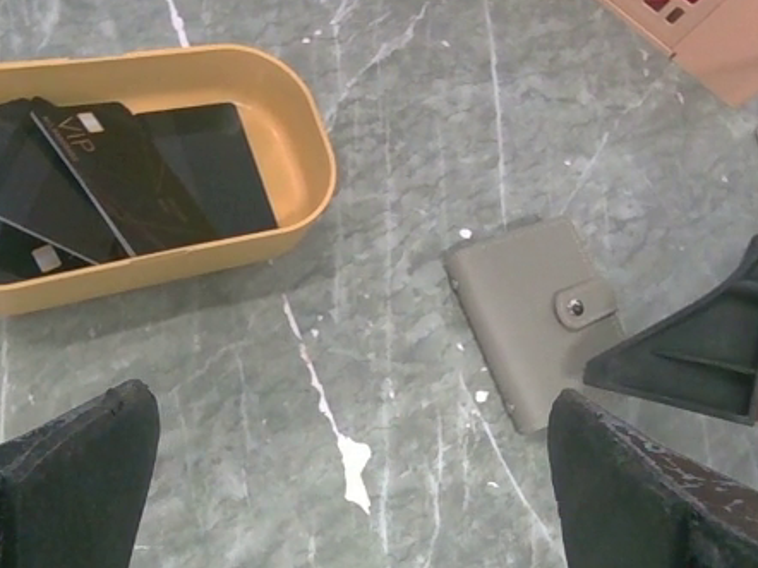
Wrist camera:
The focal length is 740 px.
Along the approach direction, how far must the gripper still advance to reach the holder at x=532, y=316, in centimeters?
17.3 cm.
Euclidean distance, fingertips → the orange tray at x=105, y=287, in centimeters?
20.8 cm.
I want to know how far the cards at x=86, y=179 is from the camera. (in centimeters)
32.5 cm.
